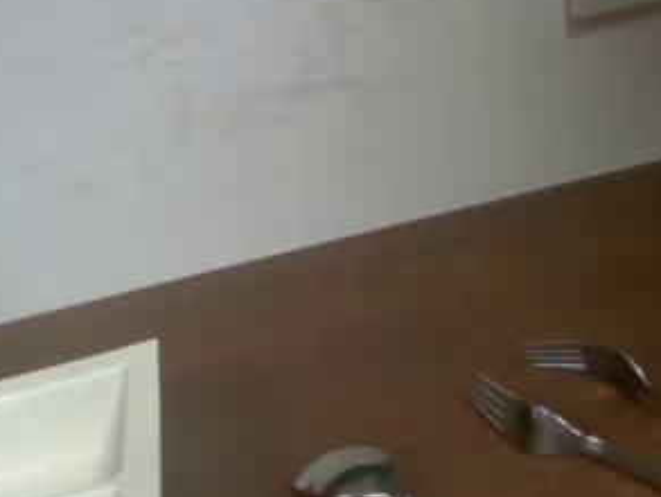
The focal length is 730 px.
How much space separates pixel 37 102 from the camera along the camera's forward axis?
1.832ft

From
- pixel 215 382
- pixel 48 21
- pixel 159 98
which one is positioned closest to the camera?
pixel 215 382

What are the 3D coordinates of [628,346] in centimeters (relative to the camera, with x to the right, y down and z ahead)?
(17.3, 5.8, 43.1)

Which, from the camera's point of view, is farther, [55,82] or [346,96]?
[346,96]

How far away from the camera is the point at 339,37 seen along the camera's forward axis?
58.8 cm

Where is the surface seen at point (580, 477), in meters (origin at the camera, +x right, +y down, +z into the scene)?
(0.117, 0.108, 0.343)

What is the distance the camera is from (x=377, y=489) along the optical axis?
35.0cm

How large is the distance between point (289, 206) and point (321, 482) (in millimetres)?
312

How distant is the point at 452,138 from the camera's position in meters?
0.64

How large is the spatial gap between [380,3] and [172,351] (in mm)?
313

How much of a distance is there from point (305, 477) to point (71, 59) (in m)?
0.37

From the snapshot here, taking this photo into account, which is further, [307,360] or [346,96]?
[346,96]

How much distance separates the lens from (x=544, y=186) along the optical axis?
2.213 feet

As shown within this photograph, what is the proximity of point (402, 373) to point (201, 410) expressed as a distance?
0.413 ft

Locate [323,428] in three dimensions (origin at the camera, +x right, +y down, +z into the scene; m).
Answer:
(-0.004, 0.102, 0.411)

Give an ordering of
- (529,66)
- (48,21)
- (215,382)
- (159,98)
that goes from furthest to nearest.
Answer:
(529,66) > (159,98) > (48,21) > (215,382)

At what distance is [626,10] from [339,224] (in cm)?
29.9

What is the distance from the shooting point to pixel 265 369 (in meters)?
0.48

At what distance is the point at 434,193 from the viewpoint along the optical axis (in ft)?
2.15

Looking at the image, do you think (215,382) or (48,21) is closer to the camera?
(215,382)

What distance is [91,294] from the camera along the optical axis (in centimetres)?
62.4

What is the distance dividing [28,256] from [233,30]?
25.0 cm

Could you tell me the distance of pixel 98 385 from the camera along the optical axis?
1.329 feet
